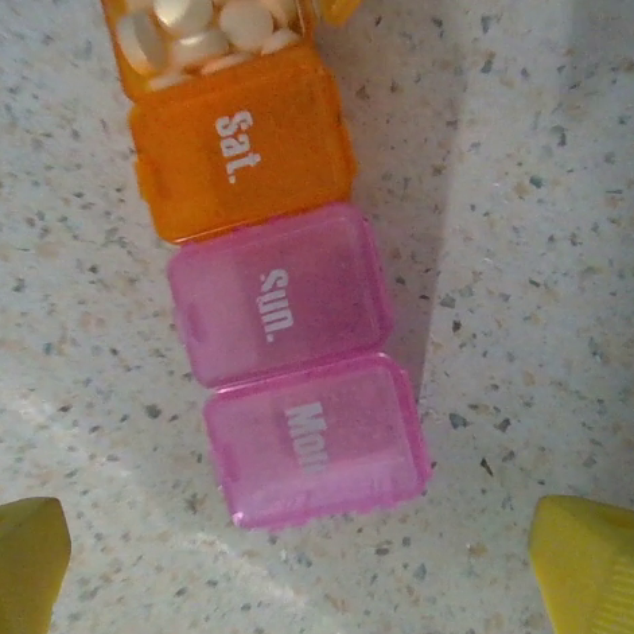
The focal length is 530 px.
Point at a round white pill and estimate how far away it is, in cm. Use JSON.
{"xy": [194, 50], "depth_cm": 10.2}
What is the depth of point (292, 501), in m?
0.101
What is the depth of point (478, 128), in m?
0.114
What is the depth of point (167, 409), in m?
0.126
